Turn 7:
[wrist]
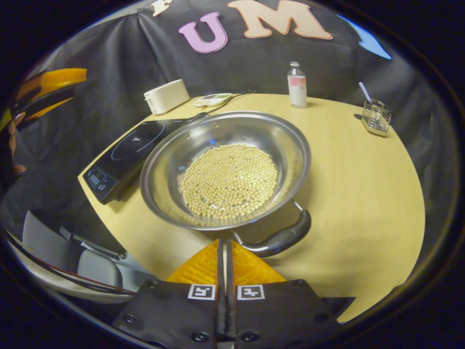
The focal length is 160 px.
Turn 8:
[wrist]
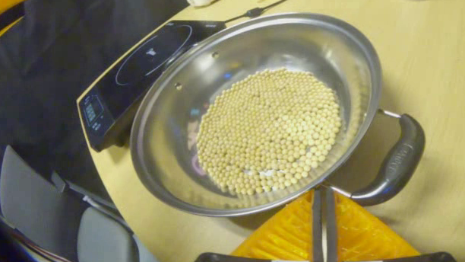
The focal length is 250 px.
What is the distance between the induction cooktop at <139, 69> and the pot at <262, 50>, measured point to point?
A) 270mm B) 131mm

A

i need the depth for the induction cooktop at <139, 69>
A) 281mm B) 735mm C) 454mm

C

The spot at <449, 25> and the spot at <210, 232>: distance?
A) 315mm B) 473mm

B

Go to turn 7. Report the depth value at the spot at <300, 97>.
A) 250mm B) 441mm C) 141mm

B

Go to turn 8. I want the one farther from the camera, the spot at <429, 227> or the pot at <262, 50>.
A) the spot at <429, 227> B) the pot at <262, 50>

B

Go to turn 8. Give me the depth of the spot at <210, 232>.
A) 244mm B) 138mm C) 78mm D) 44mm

A

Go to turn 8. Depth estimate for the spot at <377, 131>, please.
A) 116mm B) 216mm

B

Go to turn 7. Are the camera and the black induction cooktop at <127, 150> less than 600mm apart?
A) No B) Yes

B

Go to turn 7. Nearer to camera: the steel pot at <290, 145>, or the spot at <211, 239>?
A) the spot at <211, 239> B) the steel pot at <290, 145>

A

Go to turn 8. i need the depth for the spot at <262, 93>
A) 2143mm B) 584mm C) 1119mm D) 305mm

D

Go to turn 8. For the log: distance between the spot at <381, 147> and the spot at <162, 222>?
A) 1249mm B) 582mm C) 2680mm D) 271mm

D

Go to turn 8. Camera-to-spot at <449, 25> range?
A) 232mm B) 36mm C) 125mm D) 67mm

A

